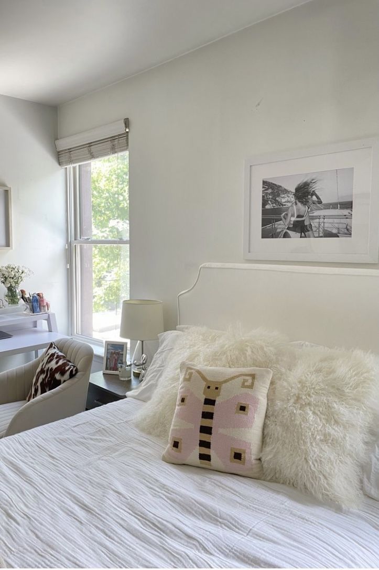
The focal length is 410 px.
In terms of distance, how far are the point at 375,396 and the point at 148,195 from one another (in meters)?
1.96

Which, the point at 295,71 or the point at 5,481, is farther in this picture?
the point at 295,71

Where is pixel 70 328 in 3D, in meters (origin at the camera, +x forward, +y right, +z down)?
(3.74, -1.08, 0.40)

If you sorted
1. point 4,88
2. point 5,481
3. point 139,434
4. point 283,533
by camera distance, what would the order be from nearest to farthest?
point 283,533
point 5,481
point 139,434
point 4,88

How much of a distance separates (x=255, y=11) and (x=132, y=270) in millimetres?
1739

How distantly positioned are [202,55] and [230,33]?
0.23 metres

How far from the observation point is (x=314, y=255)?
79.2 inches

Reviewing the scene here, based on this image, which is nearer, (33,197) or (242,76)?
(242,76)

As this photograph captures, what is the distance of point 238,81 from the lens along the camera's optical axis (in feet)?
7.50

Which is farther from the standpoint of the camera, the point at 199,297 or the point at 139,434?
the point at 199,297

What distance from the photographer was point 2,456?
1.60 meters

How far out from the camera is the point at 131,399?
86.9 inches

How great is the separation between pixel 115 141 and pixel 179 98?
68 centimetres

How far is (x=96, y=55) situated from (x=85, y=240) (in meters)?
1.46

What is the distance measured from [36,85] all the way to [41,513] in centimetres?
288

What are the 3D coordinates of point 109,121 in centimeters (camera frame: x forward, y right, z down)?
(309, -60, -123)

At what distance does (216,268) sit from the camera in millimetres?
2396

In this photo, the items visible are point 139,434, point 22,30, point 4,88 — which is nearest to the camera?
point 139,434

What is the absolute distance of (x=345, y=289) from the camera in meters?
1.88

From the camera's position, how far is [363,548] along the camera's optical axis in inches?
43.6

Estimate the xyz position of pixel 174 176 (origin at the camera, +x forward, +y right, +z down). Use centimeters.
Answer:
(266, -10, -70)

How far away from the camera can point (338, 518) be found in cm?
123

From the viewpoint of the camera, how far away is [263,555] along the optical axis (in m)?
1.08
